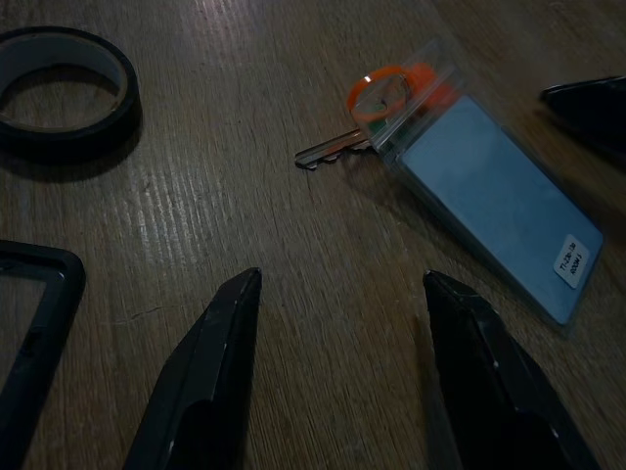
For this photo, is pixel (534, 39) or pixel (64, 249) closer to the camera?

Pixel (64, 249)

What distance separates pixel (293, 263) from the camera?

~4.7 inches

In this image, which is closer: pixel (93, 398) or pixel (554, 234)?

Pixel (93, 398)

What is the direct line distance between pixel (534, 39) and pixel (293, 263)?

~7.5 inches

I'd like the distance from the camera to pixel (89, 363).

~3.8 inches

2 inches: is pixel (158, 332) farther than that from the camera? Return a boolean.

True

How far apart are pixel (64, 249) and pixel (93, 398) in real space, point to point?

~1.6 inches

